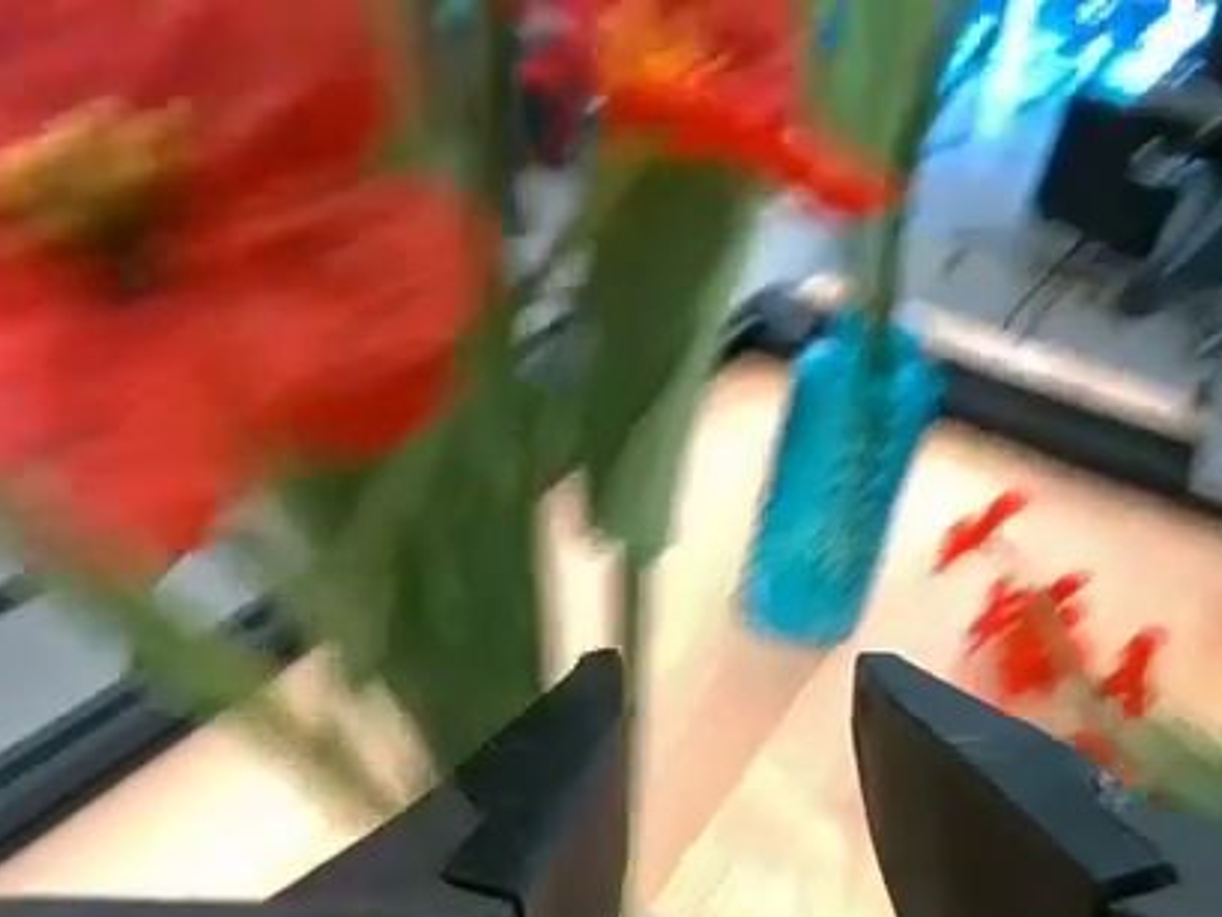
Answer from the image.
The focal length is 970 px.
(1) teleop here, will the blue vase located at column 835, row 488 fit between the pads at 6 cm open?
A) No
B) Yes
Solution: B)
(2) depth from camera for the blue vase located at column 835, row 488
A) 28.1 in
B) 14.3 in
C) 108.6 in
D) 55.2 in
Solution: B)
